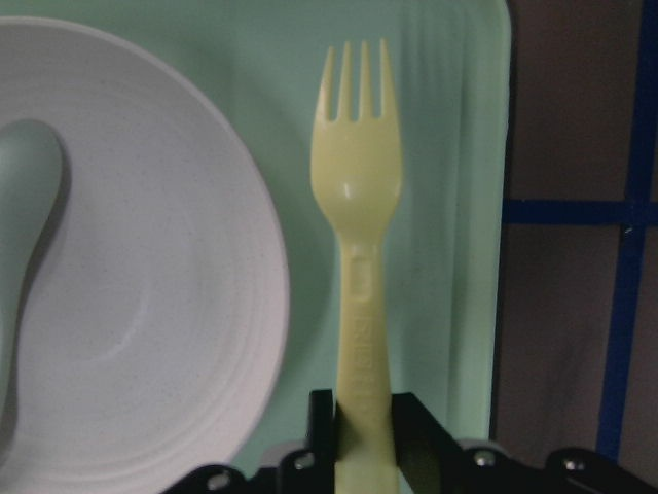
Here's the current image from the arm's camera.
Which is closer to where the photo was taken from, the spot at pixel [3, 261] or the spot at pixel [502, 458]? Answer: The spot at pixel [502, 458]
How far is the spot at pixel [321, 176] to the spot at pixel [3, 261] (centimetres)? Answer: 13.1 cm
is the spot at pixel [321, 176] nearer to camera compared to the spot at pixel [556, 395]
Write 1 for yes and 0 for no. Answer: 1
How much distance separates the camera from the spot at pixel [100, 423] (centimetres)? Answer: 20.6 cm
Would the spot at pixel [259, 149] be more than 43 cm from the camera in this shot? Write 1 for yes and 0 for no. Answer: 0
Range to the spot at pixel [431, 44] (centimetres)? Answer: 18.4 cm
